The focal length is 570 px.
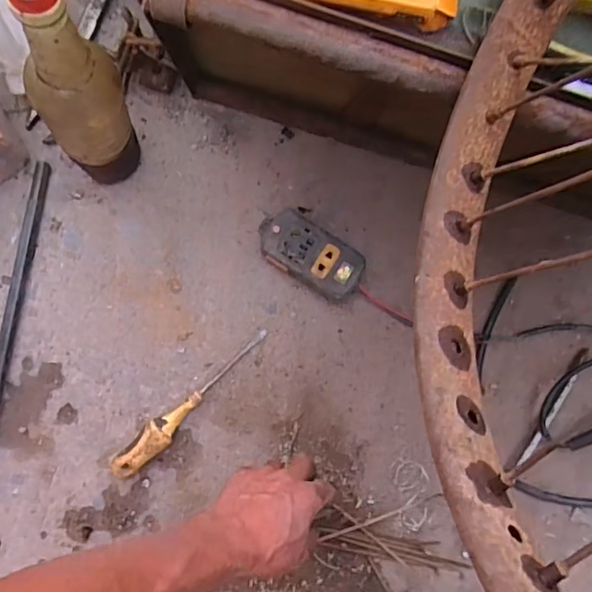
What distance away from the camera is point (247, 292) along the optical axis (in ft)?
2.108

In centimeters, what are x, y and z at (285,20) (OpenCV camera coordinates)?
(-0.7, -17.9, 37.0)

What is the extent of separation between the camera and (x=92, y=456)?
614 millimetres

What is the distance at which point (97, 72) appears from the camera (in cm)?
46.6

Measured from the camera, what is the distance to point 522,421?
660mm

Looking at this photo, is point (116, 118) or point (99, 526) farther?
point (99, 526)

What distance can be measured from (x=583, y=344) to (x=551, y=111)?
0.388m

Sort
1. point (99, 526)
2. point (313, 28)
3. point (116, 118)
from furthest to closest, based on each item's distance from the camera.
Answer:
point (99, 526), point (116, 118), point (313, 28)

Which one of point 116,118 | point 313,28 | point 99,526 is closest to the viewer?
point 313,28

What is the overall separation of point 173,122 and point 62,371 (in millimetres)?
305

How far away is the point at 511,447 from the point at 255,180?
0.424 meters

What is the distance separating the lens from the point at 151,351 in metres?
0.628

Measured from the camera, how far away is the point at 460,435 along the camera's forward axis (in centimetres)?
26.6

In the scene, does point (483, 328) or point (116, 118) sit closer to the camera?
point (116, 118)

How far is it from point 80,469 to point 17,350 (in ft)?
0.479

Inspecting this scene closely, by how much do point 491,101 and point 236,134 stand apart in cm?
36.5

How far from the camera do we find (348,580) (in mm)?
632

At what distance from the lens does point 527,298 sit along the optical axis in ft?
2.216

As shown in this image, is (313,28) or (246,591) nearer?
(313,28)

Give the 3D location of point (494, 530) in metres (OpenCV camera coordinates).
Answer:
(0.081, 0.095, 0.231)

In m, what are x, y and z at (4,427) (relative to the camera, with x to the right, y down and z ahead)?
(-0.310, 0.140, 0.605)

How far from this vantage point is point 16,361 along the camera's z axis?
611 mm

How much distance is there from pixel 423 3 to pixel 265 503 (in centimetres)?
39.5
